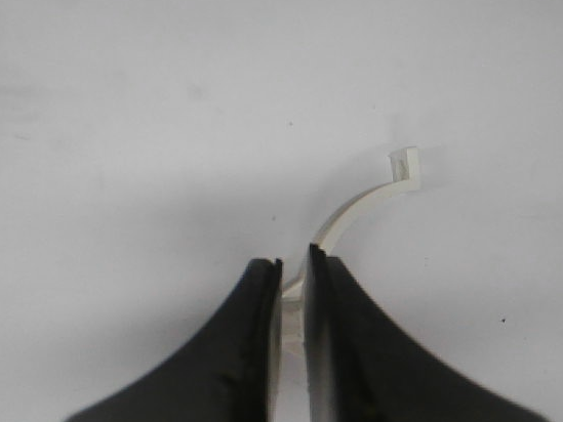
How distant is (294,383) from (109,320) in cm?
8.9

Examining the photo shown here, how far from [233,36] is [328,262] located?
0.514ft

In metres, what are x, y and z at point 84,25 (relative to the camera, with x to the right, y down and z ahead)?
(-0.092, -0.087, 0.232)

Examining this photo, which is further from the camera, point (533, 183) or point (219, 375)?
point (533, 183)

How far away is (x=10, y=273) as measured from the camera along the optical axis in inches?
8.88

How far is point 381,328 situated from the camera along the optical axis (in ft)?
0.292

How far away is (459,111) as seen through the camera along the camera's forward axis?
258mm

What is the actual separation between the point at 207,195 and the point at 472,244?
0.444ft

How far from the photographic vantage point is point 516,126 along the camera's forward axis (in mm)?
262

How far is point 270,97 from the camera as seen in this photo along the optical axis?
244mm

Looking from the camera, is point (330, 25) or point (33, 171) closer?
point (33, 171)

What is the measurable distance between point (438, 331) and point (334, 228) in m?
0.078

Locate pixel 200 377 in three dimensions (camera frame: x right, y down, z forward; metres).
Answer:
(-0.011, 0.023, 0.073)

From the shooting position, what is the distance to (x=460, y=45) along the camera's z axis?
260 millimetres

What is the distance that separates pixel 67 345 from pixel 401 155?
0.574 ft

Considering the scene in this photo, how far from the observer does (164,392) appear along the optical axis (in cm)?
6.8

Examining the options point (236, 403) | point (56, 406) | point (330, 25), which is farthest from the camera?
point (330, 25)

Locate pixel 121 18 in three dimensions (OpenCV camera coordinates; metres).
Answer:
(-0.075, -0.091, 0.235)

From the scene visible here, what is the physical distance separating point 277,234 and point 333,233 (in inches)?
1.16

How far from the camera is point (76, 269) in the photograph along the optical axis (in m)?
0.229

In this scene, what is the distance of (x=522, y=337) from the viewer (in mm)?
257

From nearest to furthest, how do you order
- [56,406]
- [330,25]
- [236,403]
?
[236,403] < [56,406] < [330,25]

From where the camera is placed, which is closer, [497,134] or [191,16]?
[191,16]
